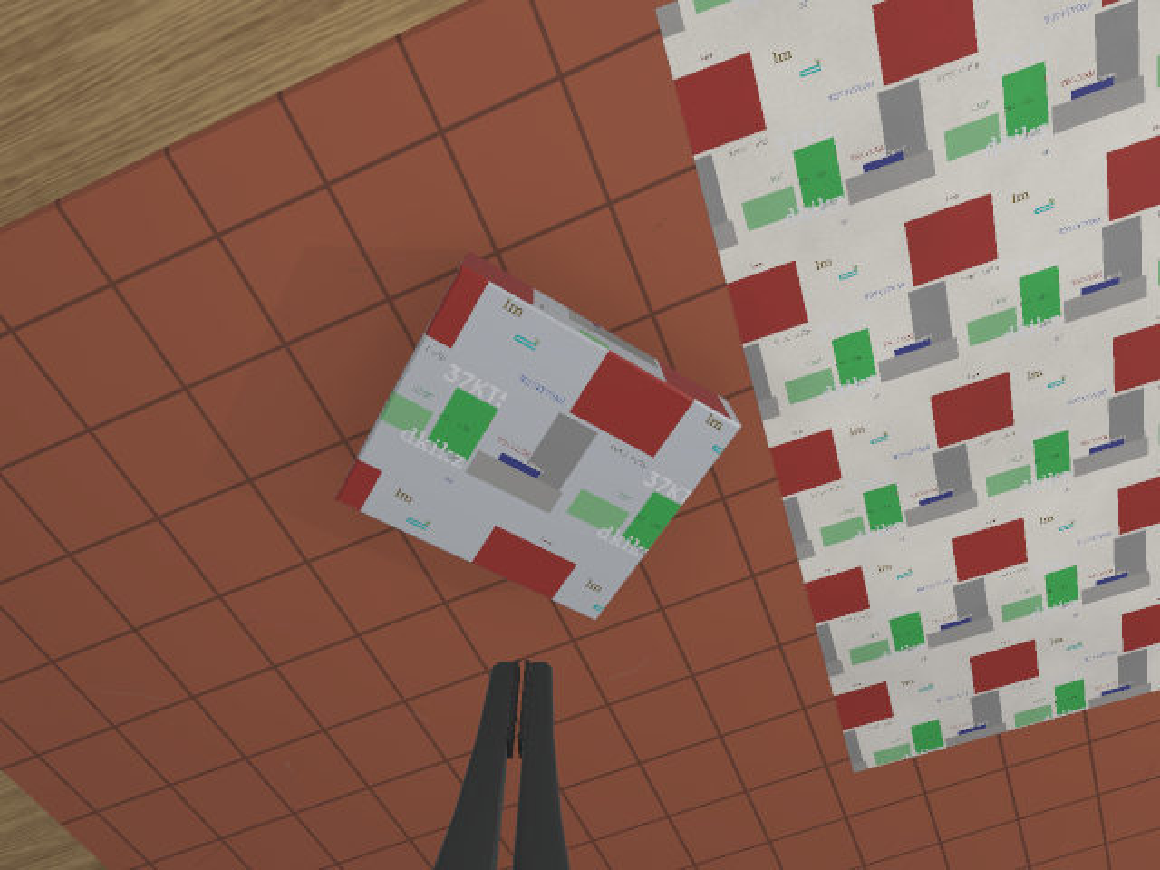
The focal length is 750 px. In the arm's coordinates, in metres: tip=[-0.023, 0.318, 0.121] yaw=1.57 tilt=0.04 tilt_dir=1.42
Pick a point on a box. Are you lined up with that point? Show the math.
Box: pixel (535, 443)
Spot straight below the gripper: (529, 467)
Gap right in the picture ≈ 0.002 m
Gap up in the picture ≈ 0.008 m
Picture right, in the arm's axes = (cos(yaw), sin(yaw)) = (cos(1.57), sin(1.57)) = (0.001, 1.000)
Picture up, in the arm's axes = (-sin(yaw), cos(yaw)) = (-1.000, 0.001)
Move = gap right * picture right + gap up * picture up = 0.002 * (0.001, 1.000) + 0.008 * (-1.000, 0.001) = (-0.008, 0.002) m
New position = tip + move = (-0.023, 0.318) + (-0.008, 0.002) = (-0.031, 0.320) m
Distance to move = sqrt((-0.008)^2 + 0.002^2) = 0.008 m
Lined up (within 0.02 m)? 0.008 < 0.02, so yes
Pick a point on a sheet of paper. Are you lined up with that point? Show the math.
Sheet of paper: pixel (948, 338)
Spot straight below the gripper: (529, 467)
Gap right in the picture ≈ 0.132 m
Gap up in the picture ≈ 0.032 m
Picture right, in the arm's axes = (cos(yaw), sin(yaw)) = (cos(1.57), sin(1.57)) = (0.001, 1.000)
Picture up, in the arm's axes = (-sin(yaw), cos(yaw)) = (-1.000, 0.001)
Move = gap right * picture right + gap up * picture up = 0.132 * (0.001, 1.000) + 0.032 * (-1.000, 0.001) = (-0.032, 0.132) m
New position = tip + move = (-0.023, 0.318) + (-0.032, 0.132) = (-0.055, 0.450) m
Distance to move = sqrt((-0.032)^2 + 0.132^2) = 0.136 m
Lined up (within 0.02 m)? 0.136 >= 0.02, so no
